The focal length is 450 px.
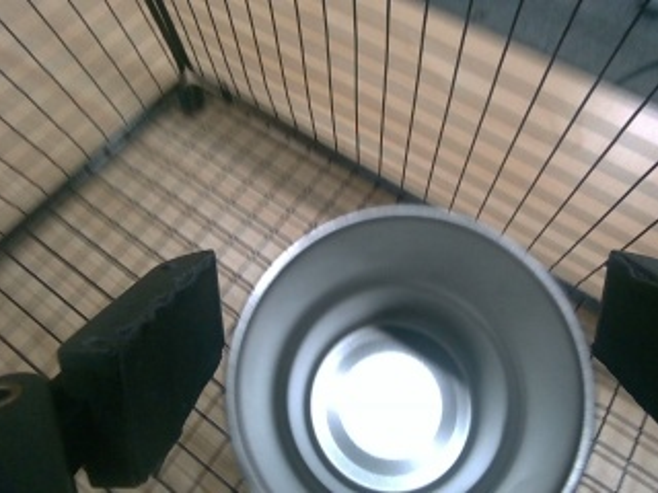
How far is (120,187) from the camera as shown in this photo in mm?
229

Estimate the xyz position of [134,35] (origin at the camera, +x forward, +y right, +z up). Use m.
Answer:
(0.221, -0.092, 0.100)

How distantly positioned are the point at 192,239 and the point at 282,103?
78 mm

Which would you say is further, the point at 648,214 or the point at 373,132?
the point at 373,132

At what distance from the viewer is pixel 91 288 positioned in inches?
8.18

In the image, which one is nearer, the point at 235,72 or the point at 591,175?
the point at 591,175

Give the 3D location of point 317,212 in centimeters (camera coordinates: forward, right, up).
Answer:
(21.3, -0.5, 1.6)

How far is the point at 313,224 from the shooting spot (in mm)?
210

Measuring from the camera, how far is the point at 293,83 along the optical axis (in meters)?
0.202

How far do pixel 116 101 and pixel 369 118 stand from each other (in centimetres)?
13.2

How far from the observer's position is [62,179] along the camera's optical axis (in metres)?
0.232

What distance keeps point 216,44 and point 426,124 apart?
11.3cm

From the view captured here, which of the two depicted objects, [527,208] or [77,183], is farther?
[77,183]

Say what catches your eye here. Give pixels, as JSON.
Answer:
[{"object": "metal cup", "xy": [408, 360]}]

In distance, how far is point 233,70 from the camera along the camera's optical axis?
22.6 cm

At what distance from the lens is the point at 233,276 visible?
0.204 meters

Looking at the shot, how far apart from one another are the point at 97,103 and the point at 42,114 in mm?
26

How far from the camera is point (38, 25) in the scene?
0.186 m
